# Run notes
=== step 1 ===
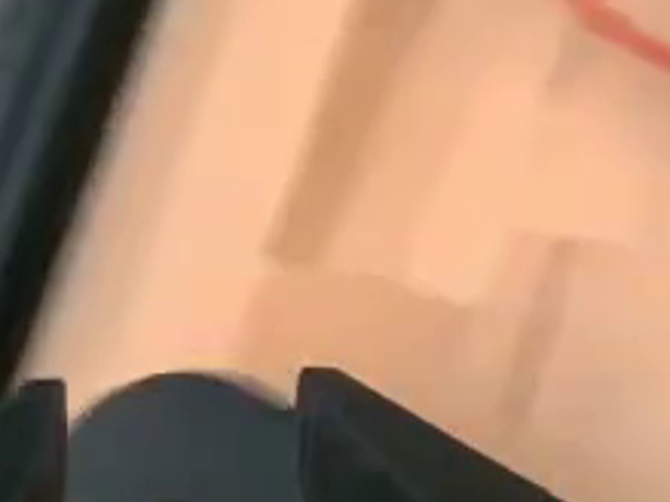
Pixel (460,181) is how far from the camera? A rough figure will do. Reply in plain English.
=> Along the camera's viewing axis, pixel (460,181) is 18 cm out.
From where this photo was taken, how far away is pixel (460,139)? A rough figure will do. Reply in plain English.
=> The distance between the camera and pixel (460,139) comes out to 18 cm.
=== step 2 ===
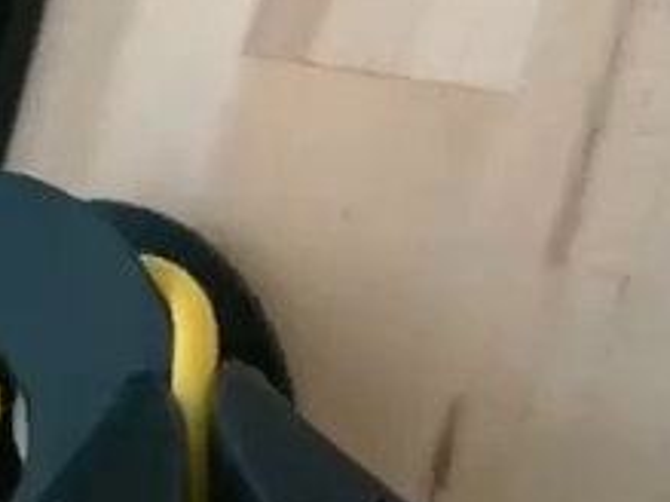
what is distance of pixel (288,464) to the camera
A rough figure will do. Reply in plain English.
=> In this image, the depth of pixel (288,464) is roughly 8 cm.
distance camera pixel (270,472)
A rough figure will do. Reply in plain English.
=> Measured from the camera, pixel (270,472) is 8 cm away.
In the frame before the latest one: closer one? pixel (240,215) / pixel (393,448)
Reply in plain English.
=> In the depth comparison of pixel (240,215) and pixel (393,448), the closer one is pixel (393,448).
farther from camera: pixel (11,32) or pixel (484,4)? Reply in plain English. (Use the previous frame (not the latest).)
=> Comparing pixel (484,4) and pixel (11,32), the more distant object is pixel (11,32).
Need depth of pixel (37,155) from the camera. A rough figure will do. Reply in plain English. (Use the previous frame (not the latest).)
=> Relative to the camera, pixel (37,155) sits at a depth of 21 cm.
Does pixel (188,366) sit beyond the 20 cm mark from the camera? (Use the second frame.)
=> No
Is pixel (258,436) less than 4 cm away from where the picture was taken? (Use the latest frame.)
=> No
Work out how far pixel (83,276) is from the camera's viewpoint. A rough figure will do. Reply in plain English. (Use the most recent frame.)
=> The distance between the lens and pixel (83,276) is 10 cm.
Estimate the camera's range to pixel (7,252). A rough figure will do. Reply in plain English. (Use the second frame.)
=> Along the camera's viewing axis, pixel (7,252) is 11 cm out.
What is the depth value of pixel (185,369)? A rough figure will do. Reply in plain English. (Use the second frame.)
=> Looking through the camera, pixel (185,369) is about 10 cm away.
